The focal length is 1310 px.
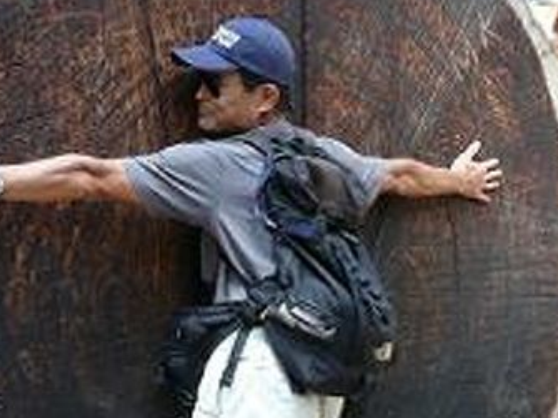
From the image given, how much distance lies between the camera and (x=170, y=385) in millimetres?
3341

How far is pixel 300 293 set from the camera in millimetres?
3051

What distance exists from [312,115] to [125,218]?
635 millimetres

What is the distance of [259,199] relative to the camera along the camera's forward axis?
3.06 metres

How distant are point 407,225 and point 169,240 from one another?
85cm

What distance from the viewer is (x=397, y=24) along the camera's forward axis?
3726mm

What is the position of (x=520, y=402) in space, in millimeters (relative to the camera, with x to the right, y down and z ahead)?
(781, 627, 4303)

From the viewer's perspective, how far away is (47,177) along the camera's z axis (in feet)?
9.34

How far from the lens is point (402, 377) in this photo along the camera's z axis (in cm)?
394

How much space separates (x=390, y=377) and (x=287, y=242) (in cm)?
97

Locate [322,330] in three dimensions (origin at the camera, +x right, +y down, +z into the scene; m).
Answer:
(0.10, 0.28, 3.04)

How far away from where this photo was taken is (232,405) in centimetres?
306

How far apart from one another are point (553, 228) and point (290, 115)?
117cm

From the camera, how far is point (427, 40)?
381cm

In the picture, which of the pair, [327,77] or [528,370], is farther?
[528,370]

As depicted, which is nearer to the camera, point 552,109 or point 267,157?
point 267,157

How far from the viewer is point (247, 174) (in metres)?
3.05

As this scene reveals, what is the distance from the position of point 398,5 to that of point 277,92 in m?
0.69

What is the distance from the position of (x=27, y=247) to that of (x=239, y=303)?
1.70ft

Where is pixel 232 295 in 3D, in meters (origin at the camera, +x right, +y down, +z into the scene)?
(-0.11, 0.21, 3.16)
